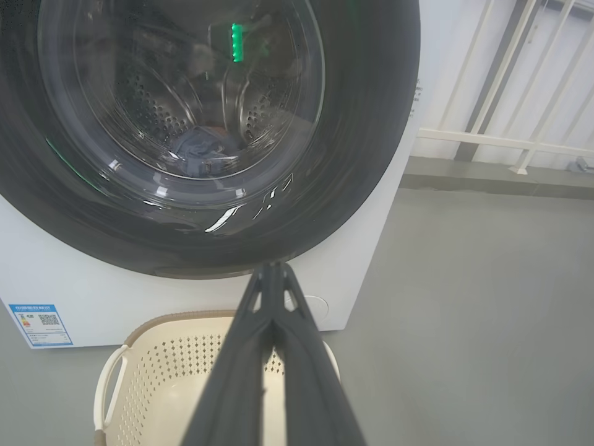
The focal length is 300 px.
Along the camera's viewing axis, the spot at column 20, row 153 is 281 millimeters out.
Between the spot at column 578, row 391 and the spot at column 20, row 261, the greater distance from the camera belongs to the spot at column 578, row 391.
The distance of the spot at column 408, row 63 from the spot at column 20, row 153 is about 406 millimeters.
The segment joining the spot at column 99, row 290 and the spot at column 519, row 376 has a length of 777 millimeters.
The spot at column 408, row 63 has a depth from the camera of 301 millimeters.
